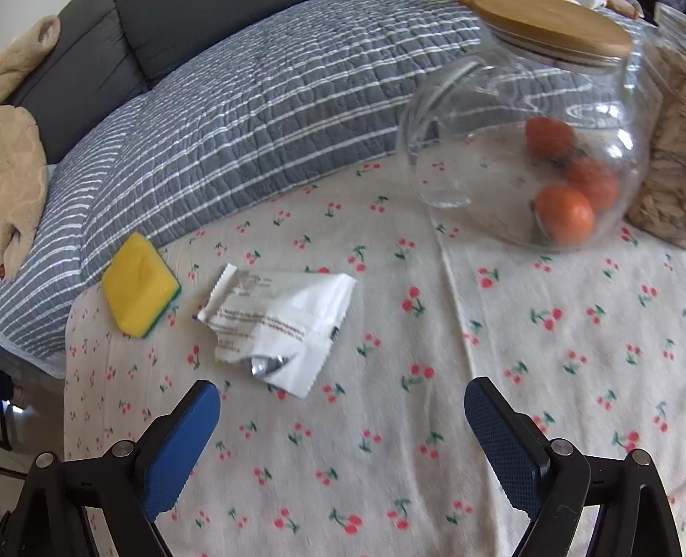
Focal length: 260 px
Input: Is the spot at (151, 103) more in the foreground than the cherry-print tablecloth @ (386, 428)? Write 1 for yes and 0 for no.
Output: 0
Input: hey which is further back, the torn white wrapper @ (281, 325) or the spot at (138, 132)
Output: spot at (138, 132)
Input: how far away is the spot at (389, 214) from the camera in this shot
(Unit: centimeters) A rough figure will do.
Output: 20
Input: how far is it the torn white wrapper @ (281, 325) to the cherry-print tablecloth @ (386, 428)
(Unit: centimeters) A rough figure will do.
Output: 8
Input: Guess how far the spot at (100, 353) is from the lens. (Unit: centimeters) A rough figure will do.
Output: 24
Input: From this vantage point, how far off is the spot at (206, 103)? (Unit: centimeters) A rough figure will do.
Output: 27
